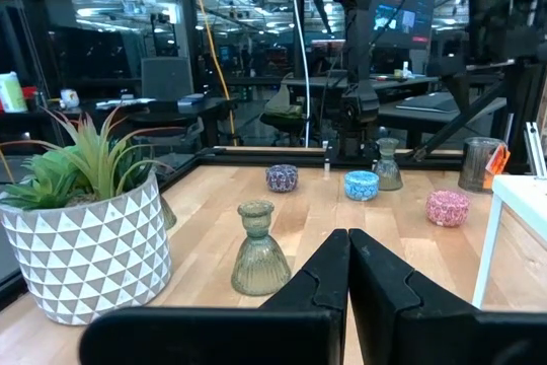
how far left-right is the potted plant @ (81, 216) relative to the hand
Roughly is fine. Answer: Close to 0.21 meters left.
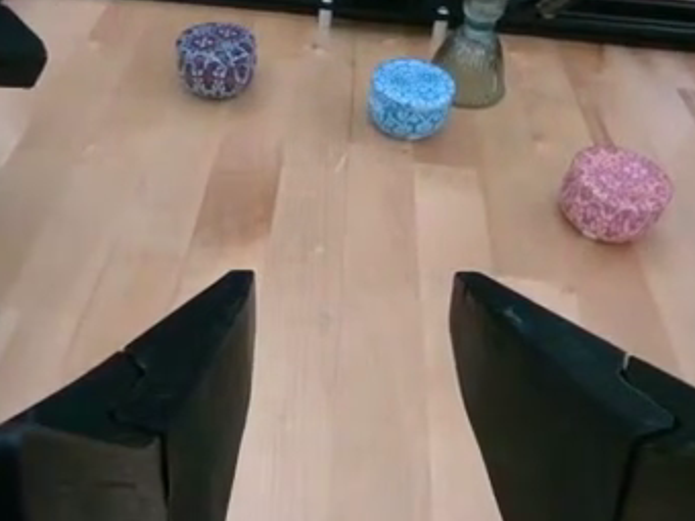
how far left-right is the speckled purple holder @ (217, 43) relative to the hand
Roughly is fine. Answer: Close to 0.07 meters left.
